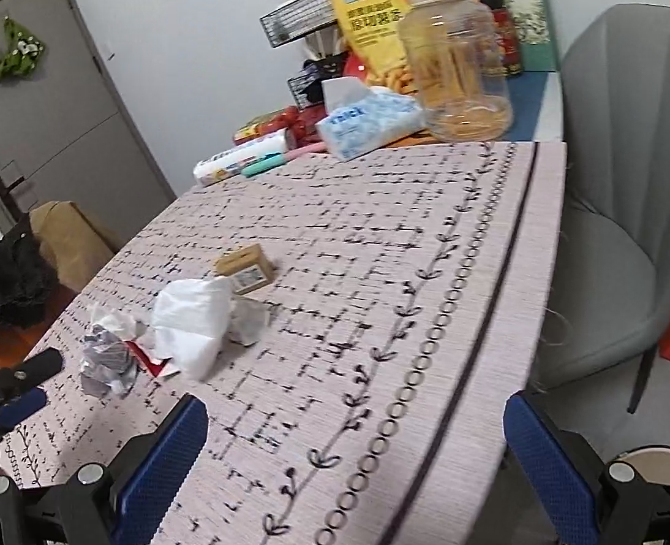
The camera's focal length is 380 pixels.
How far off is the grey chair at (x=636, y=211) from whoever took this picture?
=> I'd estimate 21.7 inches.
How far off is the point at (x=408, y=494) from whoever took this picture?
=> I'd estimate 6.3 inches.
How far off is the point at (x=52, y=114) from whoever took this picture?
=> I'd estimate 51.6 inches.
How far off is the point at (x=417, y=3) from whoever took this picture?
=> I'd estimate 13.9 inches.
